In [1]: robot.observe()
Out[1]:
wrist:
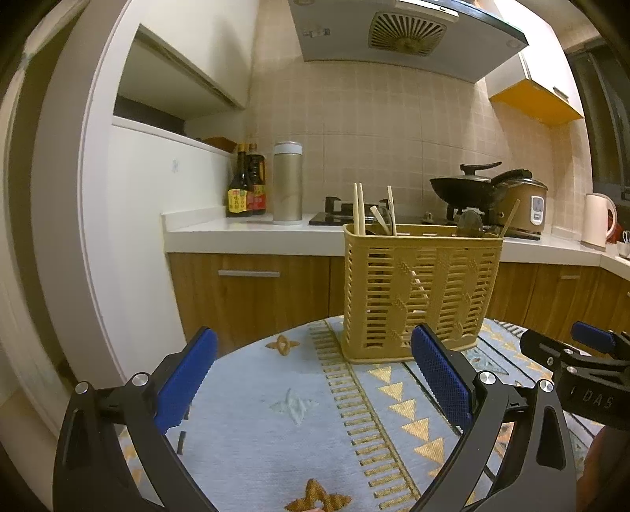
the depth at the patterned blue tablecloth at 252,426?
17.2 centimeters

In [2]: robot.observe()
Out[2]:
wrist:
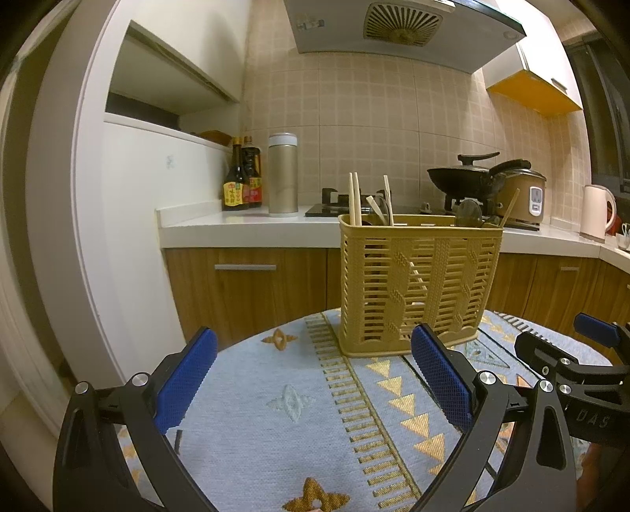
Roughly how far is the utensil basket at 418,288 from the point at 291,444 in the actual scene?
18.4 centimeters

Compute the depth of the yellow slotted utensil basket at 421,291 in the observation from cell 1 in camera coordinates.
22.7 centimeters

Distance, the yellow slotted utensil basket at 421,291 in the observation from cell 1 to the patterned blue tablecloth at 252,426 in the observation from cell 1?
20.6 centimeters

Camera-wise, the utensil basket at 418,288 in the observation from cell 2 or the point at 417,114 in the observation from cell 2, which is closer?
the utensil basket at 418,288 in the observation from cell 2

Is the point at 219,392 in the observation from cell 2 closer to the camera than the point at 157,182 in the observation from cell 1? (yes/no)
yes

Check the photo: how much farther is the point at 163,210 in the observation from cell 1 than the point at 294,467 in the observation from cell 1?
36.5 centimeters

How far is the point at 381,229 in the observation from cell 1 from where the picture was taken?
27.6 centimeters

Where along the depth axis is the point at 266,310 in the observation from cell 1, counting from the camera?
54.0 centimeters

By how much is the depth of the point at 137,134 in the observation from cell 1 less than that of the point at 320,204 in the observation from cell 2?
47.2 centimeters

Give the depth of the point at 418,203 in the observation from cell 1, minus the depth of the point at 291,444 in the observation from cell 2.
85.1 centimeters

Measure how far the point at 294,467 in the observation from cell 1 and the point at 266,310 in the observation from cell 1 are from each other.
42.0 centimeters

